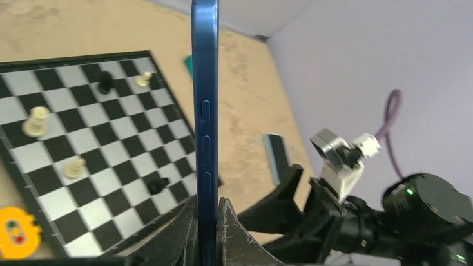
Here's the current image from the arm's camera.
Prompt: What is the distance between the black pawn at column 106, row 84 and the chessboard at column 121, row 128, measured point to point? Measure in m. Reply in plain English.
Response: The segment joining the black pawn at column 106, row 84 and the chessboard at column 121, row 128 has a length of 0.076 metres.

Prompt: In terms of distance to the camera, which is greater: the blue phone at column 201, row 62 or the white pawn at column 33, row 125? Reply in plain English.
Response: Out of the blue phone at column 201, row 62 and the white pawn at column 33, row 125, the one further from the camera is the white pawn.

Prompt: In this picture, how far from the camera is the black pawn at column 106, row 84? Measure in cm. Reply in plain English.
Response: The black pawn at column 106, row 84 appears at a camera distance of 45.1 centimetres.

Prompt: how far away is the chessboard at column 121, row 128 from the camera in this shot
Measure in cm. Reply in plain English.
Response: The chessboard at column 121, row 128 lies at roughly 46.3 centimetres from the camera.

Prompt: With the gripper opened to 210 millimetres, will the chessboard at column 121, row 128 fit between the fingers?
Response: No

